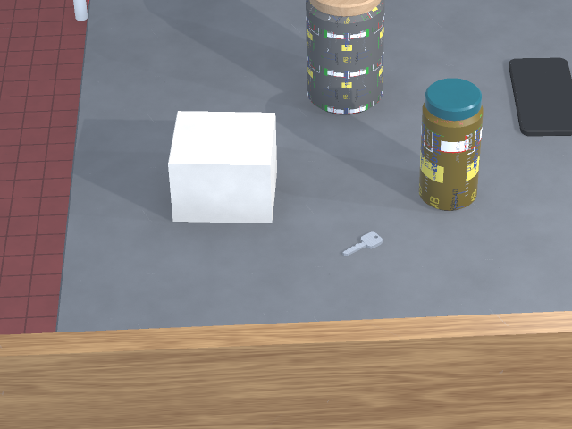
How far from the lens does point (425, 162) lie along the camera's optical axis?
1.639 m

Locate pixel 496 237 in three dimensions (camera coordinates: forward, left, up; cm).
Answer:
(163.6, -21.6, -2.3)

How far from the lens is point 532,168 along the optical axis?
172.1 centimetres

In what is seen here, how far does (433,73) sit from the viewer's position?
6.101 ft

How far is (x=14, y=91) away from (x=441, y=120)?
6.505ft

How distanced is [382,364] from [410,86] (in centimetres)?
82.1

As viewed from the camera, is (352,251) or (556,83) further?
(556,83)

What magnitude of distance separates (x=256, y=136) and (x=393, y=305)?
9.16 inches

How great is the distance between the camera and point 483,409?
43.14 inches

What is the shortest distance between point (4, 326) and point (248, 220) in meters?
1.318

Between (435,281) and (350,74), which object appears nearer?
(435,281)

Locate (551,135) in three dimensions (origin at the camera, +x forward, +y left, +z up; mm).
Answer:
(1762, -294, 87)

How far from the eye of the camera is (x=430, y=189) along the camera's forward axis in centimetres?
165.3

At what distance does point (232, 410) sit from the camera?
3.564 feet

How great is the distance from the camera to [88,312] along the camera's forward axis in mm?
1563

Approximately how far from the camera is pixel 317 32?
1.738 metres

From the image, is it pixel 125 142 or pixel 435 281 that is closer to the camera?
pixel 435 281
